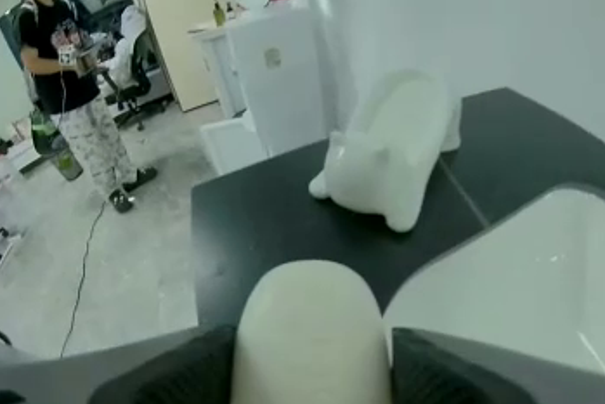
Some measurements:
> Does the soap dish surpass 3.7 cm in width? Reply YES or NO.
YES
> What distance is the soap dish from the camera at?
17.2 cm
